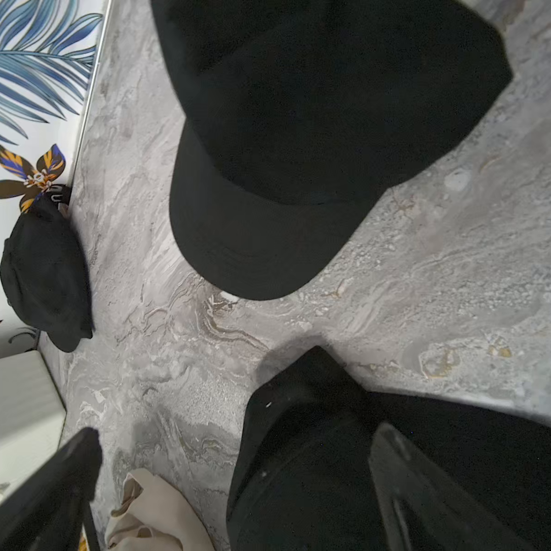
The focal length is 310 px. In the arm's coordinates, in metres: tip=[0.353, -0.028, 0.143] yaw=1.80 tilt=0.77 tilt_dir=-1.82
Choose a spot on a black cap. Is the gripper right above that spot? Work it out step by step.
Black cap: at (45, 283)
Spot straight below the gripper: (379, 332)
Offset right in the image ≈ -0.422 m
Offset up in the image ≈ -0.013 m (measured parallel to the ground, though from here the point appears above the landing spot)
Image right, in the arm's axes = (cos(yaw), sin(yaw)) = (cos(1.80), sin(1.80)) = (-0.227, 0.974)
Image up, in the arm's axes = (-sin(yaw), cos(yaw)) = (-0.974, -0.227)
Move = offset right × image right + offset up × image up = -0.422 × (-0.227, 0.974) + (-0.013) × (-0.974, -0.227) = (0.108, -0.408) m
Target = tip + move = (0.353, -0.028) + (0.108, -0.408) = (0.461, -0.436) m
Distance to move = √(0.108² + (-0.408)²) = 0.422 m
Lined up (within 0.02 m)? 0.422 ≥ 0.02, so no
